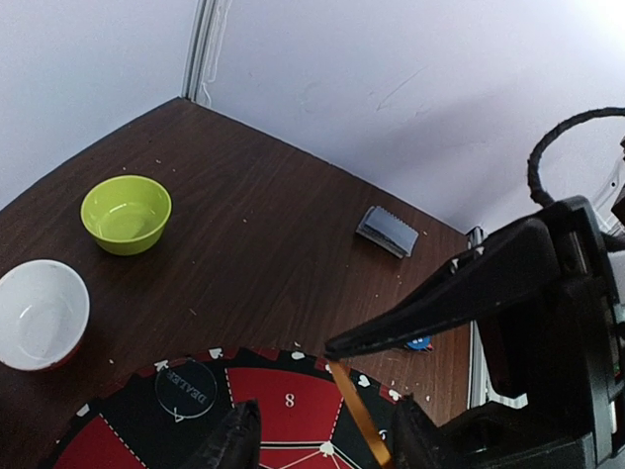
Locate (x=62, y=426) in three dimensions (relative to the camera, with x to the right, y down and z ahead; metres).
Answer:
(-0.235, 0.176, 0.214)

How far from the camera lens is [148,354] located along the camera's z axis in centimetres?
29.9

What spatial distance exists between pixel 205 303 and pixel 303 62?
49.5 centimetres

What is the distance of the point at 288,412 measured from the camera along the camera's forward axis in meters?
0.30

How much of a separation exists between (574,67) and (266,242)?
61.6 cm

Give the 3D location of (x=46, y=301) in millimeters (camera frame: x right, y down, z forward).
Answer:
(-277, 67, 267)

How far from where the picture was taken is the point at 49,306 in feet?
0.88

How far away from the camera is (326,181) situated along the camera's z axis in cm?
60.8

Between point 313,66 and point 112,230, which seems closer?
point 112,230

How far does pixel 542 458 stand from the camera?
0.07 meters

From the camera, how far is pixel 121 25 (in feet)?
1.33

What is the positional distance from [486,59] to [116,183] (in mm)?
618

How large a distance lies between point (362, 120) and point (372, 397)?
50.8 cm

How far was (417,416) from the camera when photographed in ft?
0.25

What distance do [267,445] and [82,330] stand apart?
0.663ft

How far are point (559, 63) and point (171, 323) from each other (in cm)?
72.0

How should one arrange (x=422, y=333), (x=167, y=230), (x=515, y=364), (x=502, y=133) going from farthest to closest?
(x=502, y=133)
(x=167, y=230)
(x=515, y=364)
(x=422, y=333)

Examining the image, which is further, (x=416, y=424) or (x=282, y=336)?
(x=282, y=336)

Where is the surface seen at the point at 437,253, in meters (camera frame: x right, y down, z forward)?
(0.226, 0.034, 0.571)

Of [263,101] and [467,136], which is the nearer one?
[467,136]

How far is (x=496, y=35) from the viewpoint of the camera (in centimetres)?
44.5

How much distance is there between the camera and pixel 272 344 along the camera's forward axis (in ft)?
1.17

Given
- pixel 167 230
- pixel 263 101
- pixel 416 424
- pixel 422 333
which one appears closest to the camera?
pixel 416 424
